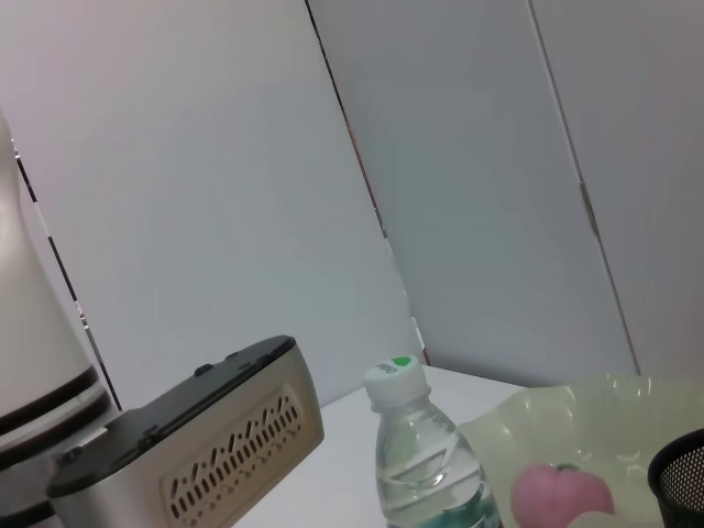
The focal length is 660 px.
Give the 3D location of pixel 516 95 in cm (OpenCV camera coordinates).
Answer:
(14.1, -15.3, 60.1)

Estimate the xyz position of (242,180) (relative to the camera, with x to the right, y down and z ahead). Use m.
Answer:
(-0.151, -0.109, 0.861)

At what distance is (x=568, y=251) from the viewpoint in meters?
0.617

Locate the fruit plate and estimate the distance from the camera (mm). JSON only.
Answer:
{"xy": [615, 411], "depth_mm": 542}

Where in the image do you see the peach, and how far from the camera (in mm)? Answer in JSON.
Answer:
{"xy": [561, 498], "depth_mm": 431}

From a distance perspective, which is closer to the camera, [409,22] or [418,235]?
[409,22]

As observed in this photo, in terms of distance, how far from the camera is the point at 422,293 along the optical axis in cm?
89.9

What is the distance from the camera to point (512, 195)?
657mm

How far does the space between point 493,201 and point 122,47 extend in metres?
0.477

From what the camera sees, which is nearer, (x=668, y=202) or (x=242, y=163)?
(x=668, y=202)

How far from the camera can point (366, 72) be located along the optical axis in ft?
2.692

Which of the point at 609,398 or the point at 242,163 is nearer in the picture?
the point at 609,398

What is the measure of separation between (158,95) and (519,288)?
0.488 m

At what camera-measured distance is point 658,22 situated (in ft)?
1.494

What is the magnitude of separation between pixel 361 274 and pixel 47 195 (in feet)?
1.324

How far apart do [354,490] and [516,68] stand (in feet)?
1.362

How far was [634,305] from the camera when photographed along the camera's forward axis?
569mm

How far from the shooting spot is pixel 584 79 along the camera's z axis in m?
0.529

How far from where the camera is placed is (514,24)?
1.883 ft
